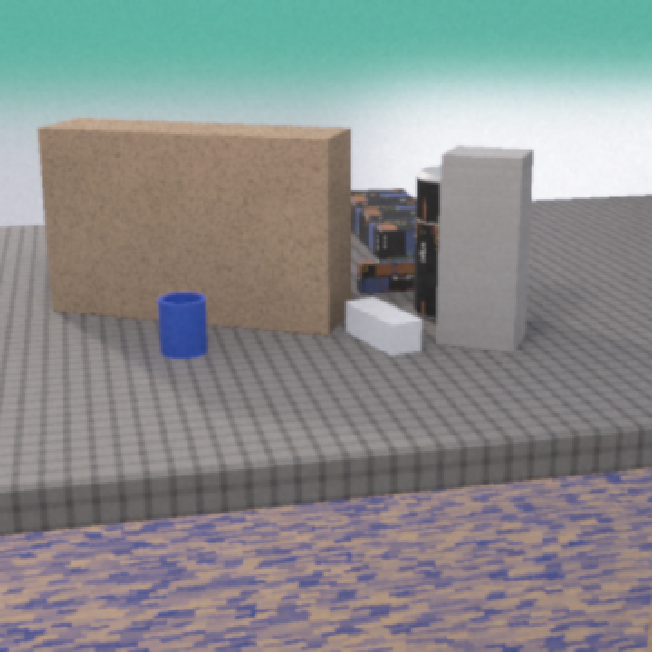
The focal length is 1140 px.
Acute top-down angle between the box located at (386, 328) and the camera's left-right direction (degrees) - 61 degrees
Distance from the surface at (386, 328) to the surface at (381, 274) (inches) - 6.7 inches
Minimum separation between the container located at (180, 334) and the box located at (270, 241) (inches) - 1.9 inches
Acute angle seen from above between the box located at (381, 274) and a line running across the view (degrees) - 15 degrees
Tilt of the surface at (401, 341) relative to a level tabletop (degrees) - 90 degrees
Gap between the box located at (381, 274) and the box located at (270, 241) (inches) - 2.2 inches
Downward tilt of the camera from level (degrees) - 17 degrees
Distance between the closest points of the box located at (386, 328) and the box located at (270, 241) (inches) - 0.4 inches
